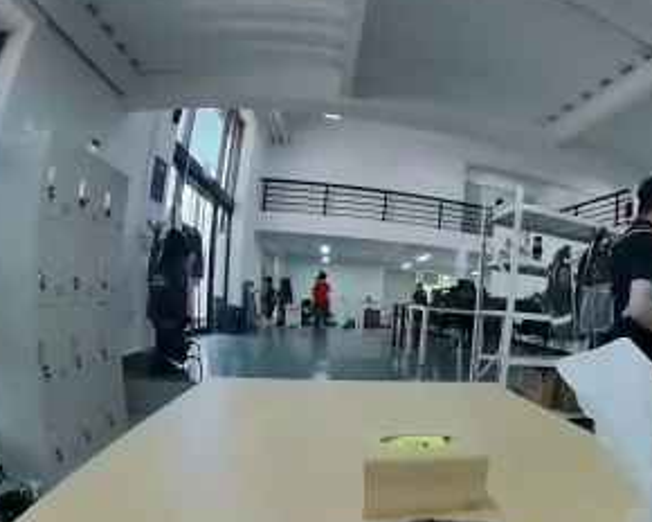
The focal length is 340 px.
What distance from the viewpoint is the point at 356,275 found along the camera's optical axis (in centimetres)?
528.2

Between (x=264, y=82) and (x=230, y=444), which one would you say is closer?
(x=230, y=444)

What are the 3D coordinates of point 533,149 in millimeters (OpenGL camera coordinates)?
(1801, 1128, -2778)

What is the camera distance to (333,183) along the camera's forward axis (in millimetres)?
5245

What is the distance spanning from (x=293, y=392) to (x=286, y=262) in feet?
14.788

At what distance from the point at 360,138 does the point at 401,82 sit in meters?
2.542

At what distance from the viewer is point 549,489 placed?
33.1 centimetres

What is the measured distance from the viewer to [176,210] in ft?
10.005

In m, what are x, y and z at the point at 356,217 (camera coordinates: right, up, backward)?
(0.433, 0.653, -5.186)

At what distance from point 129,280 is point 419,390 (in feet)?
9.940

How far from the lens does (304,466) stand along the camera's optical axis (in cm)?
46.7

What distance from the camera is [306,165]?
5.329m

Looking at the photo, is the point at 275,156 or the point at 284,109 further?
the point at 275,156

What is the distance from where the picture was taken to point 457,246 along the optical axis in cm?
509.2

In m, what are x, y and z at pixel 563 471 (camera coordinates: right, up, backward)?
(0.367, -0.325, -0.376)

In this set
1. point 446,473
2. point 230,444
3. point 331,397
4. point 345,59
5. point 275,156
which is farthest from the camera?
point 275,156

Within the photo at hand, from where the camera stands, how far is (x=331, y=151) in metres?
5.262

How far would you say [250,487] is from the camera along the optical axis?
40.7cm

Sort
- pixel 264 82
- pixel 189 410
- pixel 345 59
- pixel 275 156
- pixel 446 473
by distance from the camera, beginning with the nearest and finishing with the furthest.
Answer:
1. pixel 446 473
2. pixel 189 410
3. pixel 345 59
4. pixel 264 82
5. pixel 275 156

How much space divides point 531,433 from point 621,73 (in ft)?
8.692

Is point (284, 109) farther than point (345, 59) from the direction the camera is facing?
Yes

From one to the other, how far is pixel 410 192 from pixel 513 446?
4.932 meters

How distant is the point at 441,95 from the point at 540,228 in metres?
1.398
